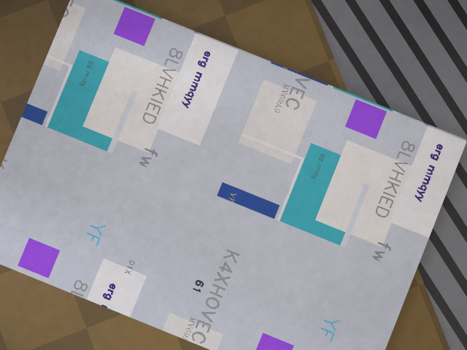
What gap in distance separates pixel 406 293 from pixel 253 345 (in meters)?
0.07

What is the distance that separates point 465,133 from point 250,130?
0.11m

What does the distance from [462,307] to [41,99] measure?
0.726 feet

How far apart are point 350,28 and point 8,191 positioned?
179 millimetres

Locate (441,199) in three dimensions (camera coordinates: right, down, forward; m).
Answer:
(0.091, 0.011, 0.204)

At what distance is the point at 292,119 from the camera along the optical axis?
20.5 centimetres

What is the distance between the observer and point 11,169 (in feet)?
0.67

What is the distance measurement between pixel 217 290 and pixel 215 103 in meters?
0.08

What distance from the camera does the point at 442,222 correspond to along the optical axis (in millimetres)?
232

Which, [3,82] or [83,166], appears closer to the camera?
[83,166]

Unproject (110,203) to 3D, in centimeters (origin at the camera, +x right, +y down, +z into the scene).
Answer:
(-5.4, 1.3, 20.4)

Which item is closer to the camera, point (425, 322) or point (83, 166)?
point (83, 166)

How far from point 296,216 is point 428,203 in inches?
2.27

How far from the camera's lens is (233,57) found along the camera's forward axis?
0.674 feet

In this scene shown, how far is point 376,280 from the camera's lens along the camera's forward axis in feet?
0.67

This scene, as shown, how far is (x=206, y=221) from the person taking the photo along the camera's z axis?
0.668ft

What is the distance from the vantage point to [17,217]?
204 millimetres

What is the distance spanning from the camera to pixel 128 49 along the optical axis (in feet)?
0.68

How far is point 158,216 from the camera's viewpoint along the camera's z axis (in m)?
0.20

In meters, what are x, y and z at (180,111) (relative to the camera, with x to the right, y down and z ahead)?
(-0.023, -0.028, 0.205)
